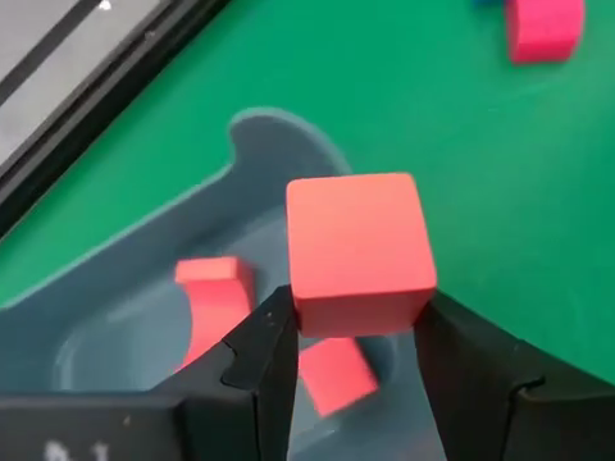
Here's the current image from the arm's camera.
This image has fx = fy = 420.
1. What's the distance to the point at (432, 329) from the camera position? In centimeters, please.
8.7 cm
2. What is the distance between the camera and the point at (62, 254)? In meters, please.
0.238 m
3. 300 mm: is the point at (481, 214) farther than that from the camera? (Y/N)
N
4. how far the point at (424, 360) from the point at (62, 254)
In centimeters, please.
22.2 cm
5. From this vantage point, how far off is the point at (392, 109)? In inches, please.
8.9 in
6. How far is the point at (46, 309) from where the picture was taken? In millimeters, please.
196 mm
